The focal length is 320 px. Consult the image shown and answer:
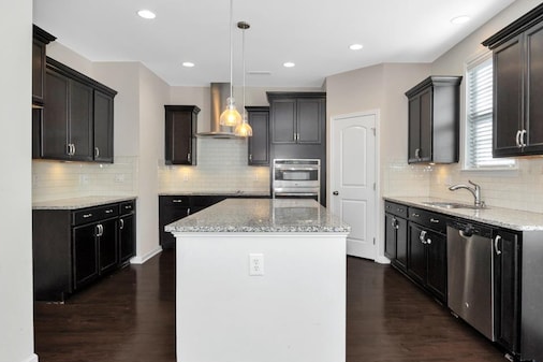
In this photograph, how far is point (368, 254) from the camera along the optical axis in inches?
179

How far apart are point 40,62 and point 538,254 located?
3.89 meters

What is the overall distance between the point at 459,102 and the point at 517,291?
242 cm

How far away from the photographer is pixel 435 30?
3.38 m

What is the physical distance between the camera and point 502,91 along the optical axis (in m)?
2.45

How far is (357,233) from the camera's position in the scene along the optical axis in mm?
4660

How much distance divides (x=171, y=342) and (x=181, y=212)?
2936 millimetres

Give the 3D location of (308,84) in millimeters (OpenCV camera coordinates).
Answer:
(645, -1661, 5525)

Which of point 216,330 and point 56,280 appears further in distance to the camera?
point 56,280

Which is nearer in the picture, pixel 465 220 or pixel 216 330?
pixel 216 330

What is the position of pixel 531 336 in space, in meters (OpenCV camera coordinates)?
(1.59, 0.95, 1.91)

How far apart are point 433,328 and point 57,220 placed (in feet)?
11.6

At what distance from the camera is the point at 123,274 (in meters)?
4.05

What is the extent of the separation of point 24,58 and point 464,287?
3450mm

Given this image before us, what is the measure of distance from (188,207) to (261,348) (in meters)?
3.53

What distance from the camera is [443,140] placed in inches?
145

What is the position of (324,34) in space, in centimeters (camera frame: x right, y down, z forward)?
(59, -162, 354)

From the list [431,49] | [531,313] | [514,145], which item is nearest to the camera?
[531,313]

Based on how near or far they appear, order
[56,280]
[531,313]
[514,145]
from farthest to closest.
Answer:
[56,280], [514,145], [531,313]

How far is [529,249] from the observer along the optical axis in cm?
190

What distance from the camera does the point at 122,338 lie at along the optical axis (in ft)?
8.19

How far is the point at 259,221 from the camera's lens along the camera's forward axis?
6.60ft
